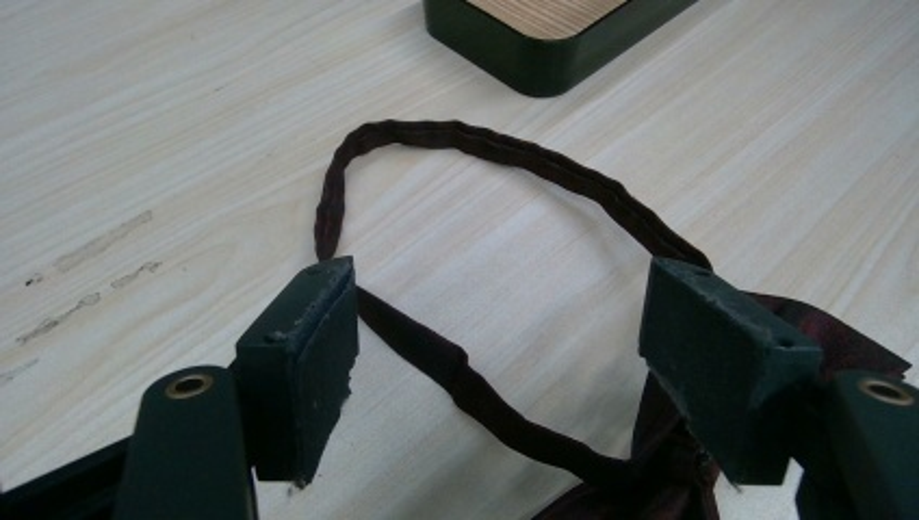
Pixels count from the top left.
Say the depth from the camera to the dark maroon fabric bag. 12.1cm.
